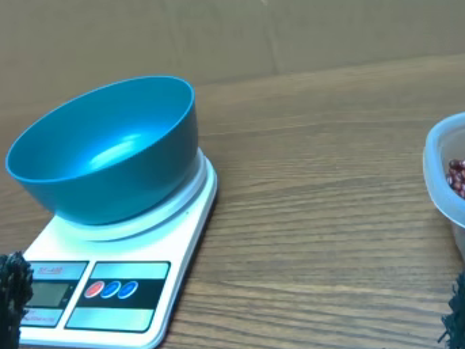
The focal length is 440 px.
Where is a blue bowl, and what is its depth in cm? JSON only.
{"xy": [103, 131], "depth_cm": 46.2}
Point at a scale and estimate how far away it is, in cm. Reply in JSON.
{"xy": [109, 268], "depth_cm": 34.3}
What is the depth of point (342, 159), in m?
0.43
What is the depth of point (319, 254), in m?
0.34
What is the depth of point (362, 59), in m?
0.61
